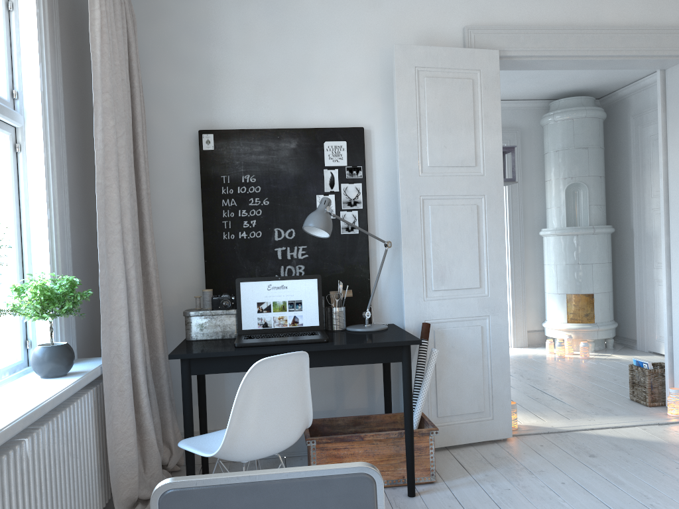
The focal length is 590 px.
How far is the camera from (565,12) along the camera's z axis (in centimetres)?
362

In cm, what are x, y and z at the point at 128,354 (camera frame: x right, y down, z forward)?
(-94, 40, 261)

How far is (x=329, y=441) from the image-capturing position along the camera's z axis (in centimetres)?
287

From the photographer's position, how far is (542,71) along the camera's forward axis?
18.3 feet

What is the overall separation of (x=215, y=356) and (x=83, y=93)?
5.05ft

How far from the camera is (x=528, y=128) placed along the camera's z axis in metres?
6.76

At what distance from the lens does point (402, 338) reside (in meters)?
2.83

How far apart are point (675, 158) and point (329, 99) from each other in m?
2.33

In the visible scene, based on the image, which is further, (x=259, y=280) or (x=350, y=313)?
(x=350, y=313)

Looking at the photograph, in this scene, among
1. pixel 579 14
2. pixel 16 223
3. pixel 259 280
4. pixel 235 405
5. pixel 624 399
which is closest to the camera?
pixel 235 405

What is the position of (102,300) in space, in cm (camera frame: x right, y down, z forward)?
(-99, 15, 246)

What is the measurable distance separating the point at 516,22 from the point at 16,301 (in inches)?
123

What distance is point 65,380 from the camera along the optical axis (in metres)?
2.20

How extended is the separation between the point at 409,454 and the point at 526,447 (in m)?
0.99

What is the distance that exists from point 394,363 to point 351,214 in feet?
3.06

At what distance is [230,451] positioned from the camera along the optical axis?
2.14 m

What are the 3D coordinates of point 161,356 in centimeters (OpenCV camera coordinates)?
(-93, 47, 306)

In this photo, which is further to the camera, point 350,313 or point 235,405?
point 350,313

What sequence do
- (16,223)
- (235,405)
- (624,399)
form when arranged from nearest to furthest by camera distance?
(235,405) → (16,223) → (624,399)

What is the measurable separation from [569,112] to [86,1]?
193 inches

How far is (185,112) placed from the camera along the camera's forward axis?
337cm

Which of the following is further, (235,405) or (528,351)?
(528,351)

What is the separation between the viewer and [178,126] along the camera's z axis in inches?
133
